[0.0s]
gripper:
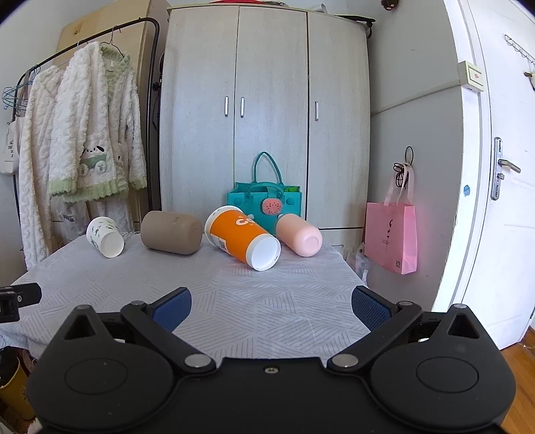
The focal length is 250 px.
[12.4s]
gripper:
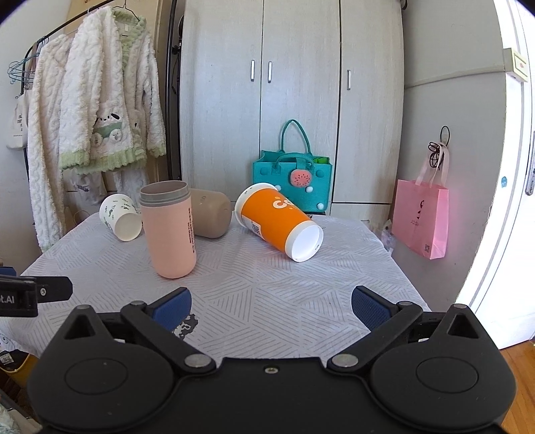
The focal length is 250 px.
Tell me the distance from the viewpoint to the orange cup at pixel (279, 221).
0.349 m

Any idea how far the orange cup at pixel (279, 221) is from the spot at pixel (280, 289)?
0.102 m

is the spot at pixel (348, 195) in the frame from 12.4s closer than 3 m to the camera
yes

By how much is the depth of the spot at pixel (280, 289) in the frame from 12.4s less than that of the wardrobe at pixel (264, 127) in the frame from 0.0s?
0.788 m

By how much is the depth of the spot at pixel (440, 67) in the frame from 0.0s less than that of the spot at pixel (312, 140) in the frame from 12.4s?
0.471 m

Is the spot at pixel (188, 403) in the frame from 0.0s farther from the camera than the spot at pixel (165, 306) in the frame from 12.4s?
no

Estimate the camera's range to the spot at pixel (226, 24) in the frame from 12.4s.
0.777 m

